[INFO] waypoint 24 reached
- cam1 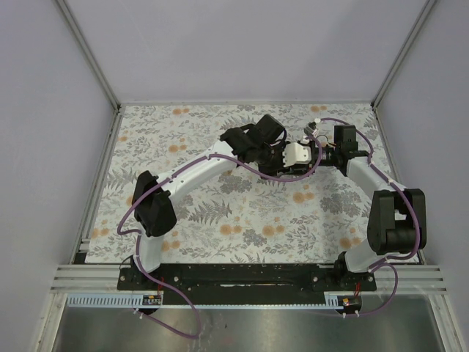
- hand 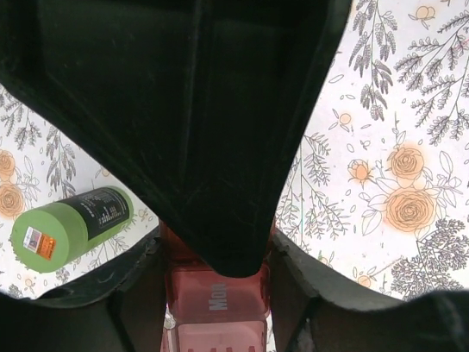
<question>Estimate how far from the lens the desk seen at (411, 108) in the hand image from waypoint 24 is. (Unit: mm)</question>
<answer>288</answer>
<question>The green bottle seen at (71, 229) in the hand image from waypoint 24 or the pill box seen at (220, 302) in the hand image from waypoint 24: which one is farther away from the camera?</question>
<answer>green bottle</answer>
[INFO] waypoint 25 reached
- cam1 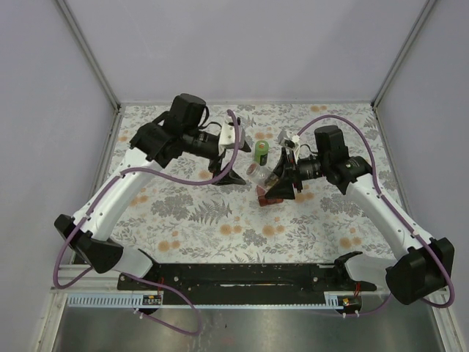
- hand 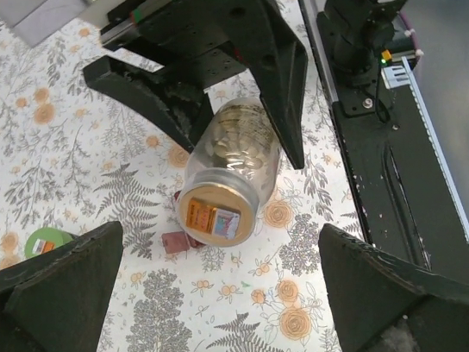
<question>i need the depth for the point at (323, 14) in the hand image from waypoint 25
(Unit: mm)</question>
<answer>561</answer>
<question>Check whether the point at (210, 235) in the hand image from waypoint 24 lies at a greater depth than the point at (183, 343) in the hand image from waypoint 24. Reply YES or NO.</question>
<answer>NO</answer>
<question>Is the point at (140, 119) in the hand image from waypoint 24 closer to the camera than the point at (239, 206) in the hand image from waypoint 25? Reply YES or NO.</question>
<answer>YES</answer>
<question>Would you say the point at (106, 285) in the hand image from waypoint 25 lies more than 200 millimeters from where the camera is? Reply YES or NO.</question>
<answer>NO</answer>
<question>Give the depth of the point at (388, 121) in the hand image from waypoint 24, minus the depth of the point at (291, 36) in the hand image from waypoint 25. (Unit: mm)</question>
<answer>93</answer>
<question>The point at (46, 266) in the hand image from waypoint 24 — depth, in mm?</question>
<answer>244</answer>
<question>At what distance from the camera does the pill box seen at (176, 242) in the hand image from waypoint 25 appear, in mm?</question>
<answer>440</answer>
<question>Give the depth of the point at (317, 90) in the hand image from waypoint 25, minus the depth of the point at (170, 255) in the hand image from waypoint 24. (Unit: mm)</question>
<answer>416</answer>
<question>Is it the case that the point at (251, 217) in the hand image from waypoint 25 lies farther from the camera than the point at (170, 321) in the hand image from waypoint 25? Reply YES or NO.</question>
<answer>NO</answer>
